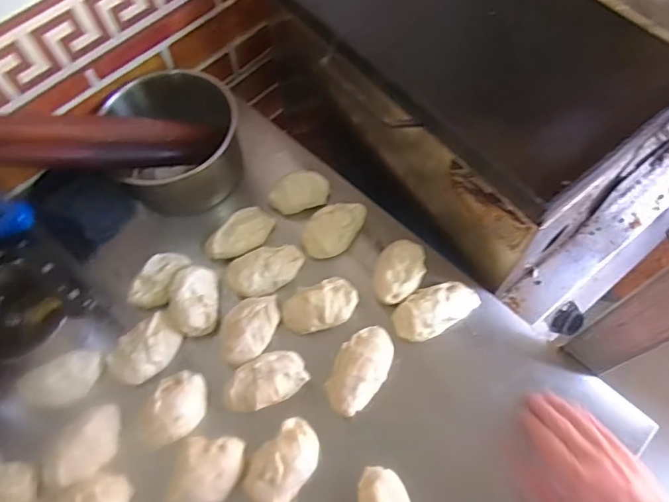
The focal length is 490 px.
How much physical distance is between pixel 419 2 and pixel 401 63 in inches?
3.14

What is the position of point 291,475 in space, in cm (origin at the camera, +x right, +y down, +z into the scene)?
(-4.7, 24.6, 54.1)

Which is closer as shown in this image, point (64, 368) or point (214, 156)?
point (64, 368)

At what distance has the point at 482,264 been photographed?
2.126 ft

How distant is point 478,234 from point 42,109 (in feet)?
1.886

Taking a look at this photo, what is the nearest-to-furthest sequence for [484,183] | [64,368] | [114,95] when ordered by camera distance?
[484,183]
[64,368]
[114,95]

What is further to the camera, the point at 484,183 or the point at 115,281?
the point at 115,281

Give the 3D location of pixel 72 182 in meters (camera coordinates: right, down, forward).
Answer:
(-0.376, -0.098, 0.708)

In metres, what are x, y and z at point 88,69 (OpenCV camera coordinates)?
(-0.330, -0.243, 0.661)

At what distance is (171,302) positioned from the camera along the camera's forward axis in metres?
0.637

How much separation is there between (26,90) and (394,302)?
530 millimetres

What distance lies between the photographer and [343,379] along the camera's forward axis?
579 mm

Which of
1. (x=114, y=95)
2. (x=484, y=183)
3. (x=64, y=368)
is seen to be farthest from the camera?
(x=114, y=95)

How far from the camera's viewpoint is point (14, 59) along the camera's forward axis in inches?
22.79

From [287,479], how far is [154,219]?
16.99 inches

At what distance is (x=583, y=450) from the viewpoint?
1.641 feet

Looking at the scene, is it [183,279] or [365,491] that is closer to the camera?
[365,491]

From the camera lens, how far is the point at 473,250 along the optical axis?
654 millimetres

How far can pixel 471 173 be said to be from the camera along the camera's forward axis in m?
0.543

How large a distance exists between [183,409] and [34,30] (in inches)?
18.74

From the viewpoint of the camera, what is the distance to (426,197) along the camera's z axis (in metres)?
0.693

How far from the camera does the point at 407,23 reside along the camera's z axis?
0.672 meters

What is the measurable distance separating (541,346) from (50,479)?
0.607 meters
